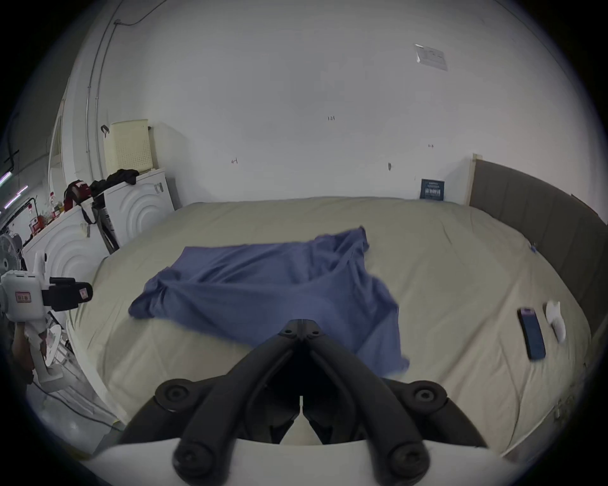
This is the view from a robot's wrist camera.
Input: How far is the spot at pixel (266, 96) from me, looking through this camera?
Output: It's about 0.826 meters away.
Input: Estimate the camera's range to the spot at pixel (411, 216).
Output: Roughly 0.673 meters from the viewpoint.
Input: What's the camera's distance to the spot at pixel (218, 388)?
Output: It's roughly 0.044 meters from the lens.
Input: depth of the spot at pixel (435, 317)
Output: About 0.267 meters from the camera.
